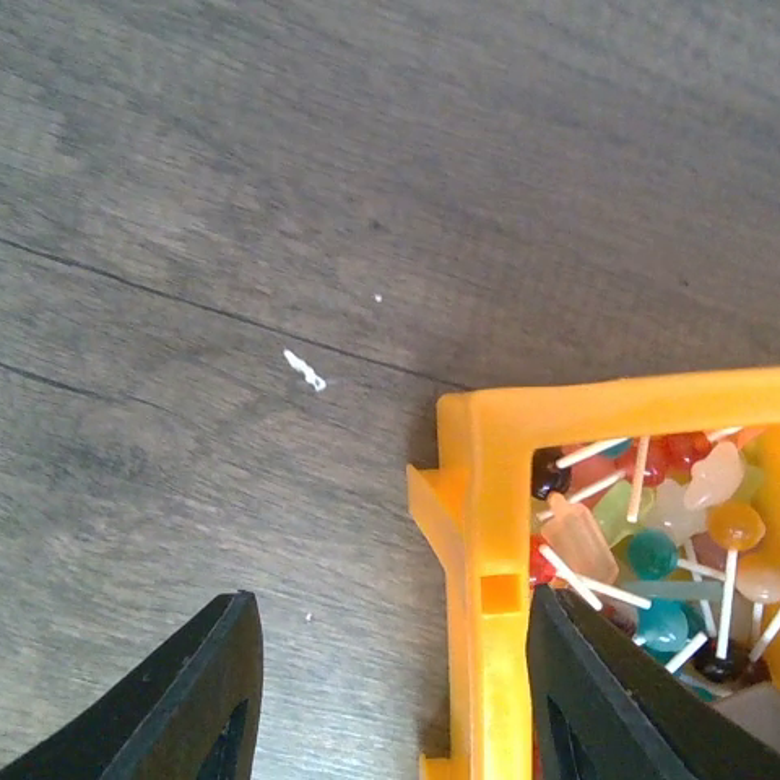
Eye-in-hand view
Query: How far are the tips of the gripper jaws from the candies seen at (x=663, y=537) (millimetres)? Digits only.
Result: 118
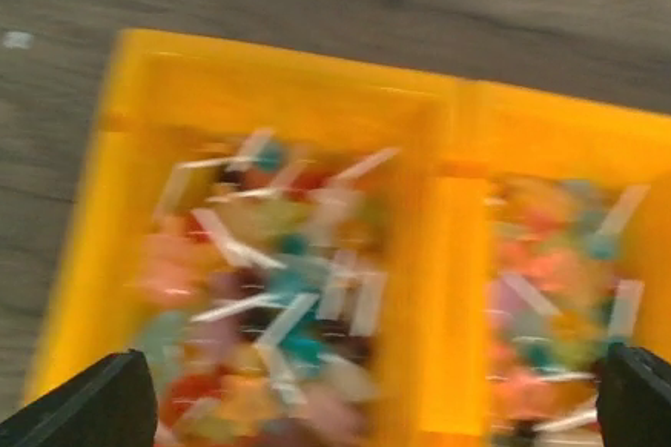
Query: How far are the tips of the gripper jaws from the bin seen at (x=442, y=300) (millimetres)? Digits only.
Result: 103
